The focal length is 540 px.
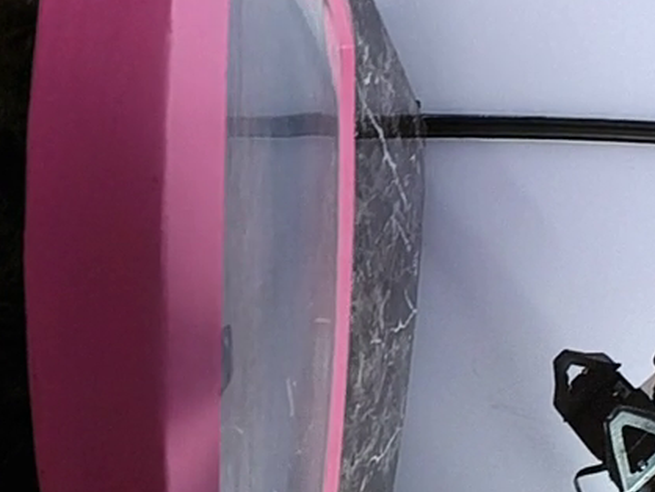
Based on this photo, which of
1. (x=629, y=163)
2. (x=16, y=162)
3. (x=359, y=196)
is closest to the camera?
(x=16, y=162)

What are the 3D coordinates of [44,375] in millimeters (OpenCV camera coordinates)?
(-36, 17, 60)

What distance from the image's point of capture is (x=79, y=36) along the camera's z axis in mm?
59

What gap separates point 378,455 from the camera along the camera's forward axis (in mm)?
626

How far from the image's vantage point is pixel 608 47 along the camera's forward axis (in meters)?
0.606

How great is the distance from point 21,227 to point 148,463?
0.342 ft

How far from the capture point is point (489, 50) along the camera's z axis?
2.165 feet

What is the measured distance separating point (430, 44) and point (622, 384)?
463 millimetres

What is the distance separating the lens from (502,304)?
838 millimetres

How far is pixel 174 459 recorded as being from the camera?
0.063 metres

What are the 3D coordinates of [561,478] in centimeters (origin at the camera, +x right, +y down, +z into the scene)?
(38.6, 36.2, 75.4)

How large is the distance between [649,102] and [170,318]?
881 millimetres

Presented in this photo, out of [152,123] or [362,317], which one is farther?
[362,317]

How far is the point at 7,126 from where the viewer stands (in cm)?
12.8

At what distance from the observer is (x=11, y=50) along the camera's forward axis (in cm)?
12.7

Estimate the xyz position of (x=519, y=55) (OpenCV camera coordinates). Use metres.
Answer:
(0.261, -0.250, 0.660)

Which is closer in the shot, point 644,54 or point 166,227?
point 166,227

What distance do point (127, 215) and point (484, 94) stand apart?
81.5 cm

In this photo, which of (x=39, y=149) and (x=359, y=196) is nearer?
(x=39, y=149)

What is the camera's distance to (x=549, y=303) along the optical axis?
0.817m

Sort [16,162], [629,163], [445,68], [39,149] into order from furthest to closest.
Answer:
[629,163]
[445,68]
[16,162]
[39,149]

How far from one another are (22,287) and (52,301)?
0.092 meters

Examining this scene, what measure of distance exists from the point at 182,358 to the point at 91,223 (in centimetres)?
2.0
